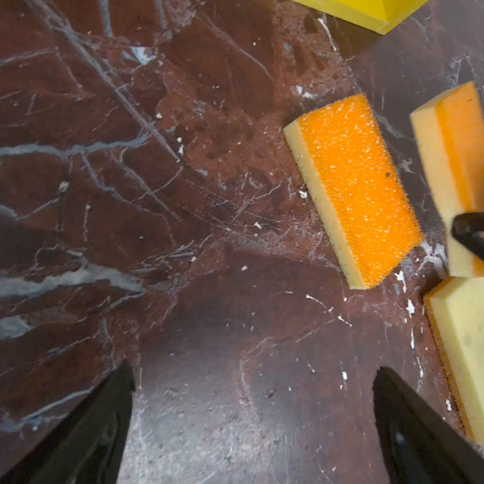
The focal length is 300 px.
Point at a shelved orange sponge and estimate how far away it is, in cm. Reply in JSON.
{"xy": [336, 143], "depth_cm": 20.1}
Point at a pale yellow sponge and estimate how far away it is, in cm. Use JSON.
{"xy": [471, 340], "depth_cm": 23.8}
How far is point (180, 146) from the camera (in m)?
0.17
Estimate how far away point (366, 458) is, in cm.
19.6
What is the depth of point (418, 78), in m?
0.30
